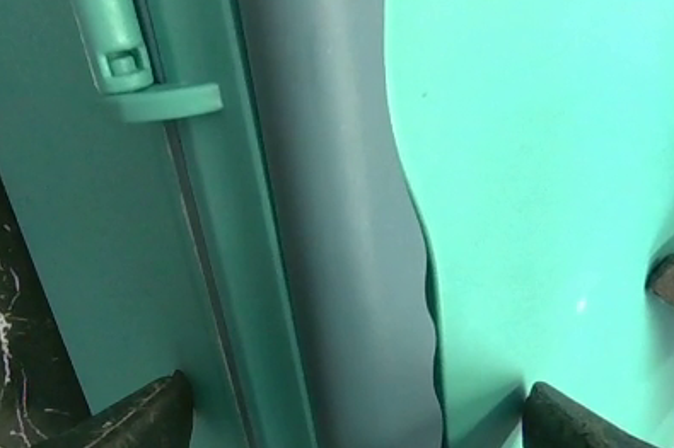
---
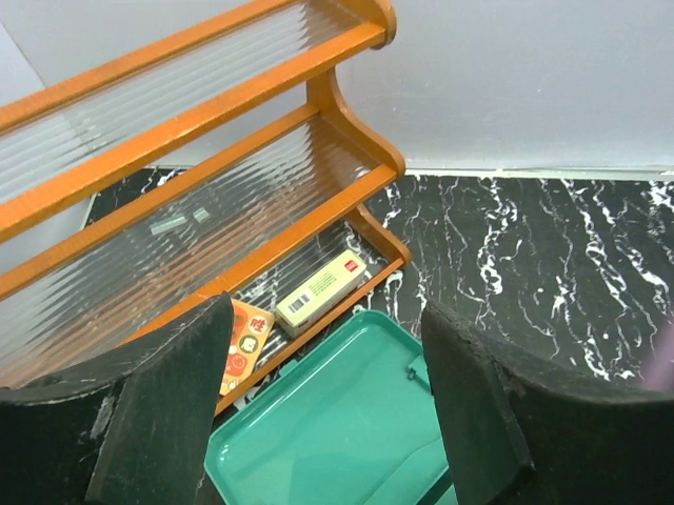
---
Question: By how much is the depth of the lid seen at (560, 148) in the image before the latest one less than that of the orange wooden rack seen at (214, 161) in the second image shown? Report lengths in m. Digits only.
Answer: 0.303

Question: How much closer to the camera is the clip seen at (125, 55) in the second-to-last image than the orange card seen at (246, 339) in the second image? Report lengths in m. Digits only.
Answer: 0.386

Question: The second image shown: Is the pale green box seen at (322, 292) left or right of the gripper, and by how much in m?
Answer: 0.008 to the left

